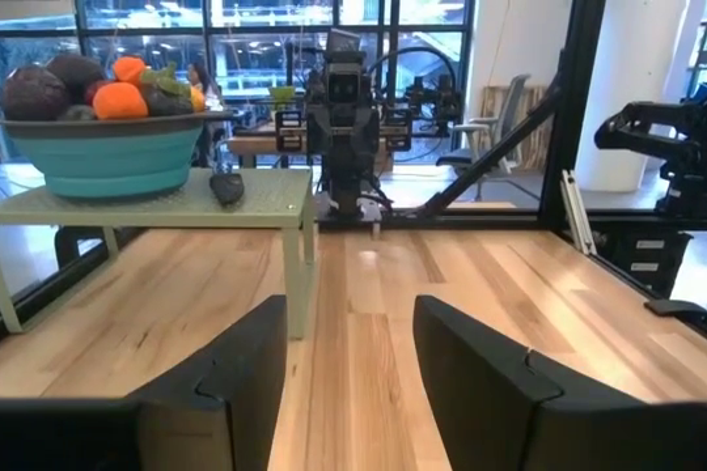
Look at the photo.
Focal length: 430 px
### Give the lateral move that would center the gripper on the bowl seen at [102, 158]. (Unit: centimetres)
20.7cm to the left.

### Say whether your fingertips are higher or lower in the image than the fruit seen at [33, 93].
The fingertips are lower in the image.

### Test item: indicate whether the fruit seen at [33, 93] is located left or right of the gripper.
Should be left.

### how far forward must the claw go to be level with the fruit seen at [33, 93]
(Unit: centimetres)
About 28.6cm along the axis.

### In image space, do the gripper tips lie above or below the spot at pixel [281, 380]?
The gripper tips appear above the spot at pixel [281, 380] in the camera image.

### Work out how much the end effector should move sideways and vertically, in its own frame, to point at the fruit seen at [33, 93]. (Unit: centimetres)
Move 25.8cm to the left and 5.1cm up.

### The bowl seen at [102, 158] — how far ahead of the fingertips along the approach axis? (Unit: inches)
Approximately 11.2in.

